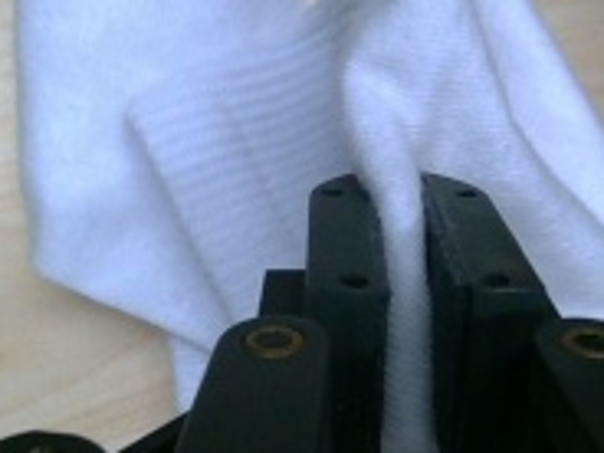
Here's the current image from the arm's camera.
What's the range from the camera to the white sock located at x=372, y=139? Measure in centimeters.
Approximately 10.8 centimeters.
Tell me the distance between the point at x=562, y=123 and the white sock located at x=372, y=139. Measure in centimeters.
Approximately 6.5 centimeters.
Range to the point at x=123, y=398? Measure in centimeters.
Approximately 16.1 centimeters.
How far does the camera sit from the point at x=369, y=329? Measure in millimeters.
Approximately 83 millimeters.
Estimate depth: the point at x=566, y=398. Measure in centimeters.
Approximately 6.6 centimeters.
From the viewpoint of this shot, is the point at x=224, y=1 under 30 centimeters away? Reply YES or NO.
YES.
